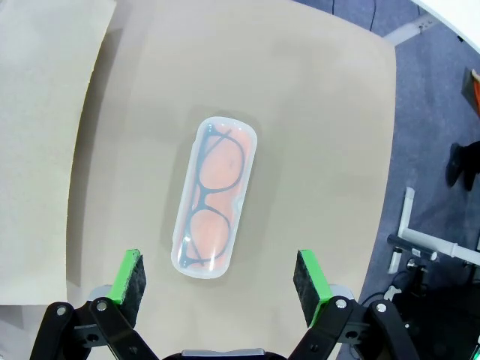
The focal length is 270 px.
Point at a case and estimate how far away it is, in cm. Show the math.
Position in the image: (213, 196)
Opposite edges: (195, 277), (230, 118)
Apparent size = sqrt((230 - 195)**2 + (277 - 118)**2) = 163 px
Real size ~ 17.3 cm
Depth = focal length * real size / apparent size = 270 * 17.3 / 163 = 28.7 cm
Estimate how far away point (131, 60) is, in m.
0.260
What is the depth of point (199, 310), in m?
0.289
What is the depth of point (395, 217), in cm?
132.5
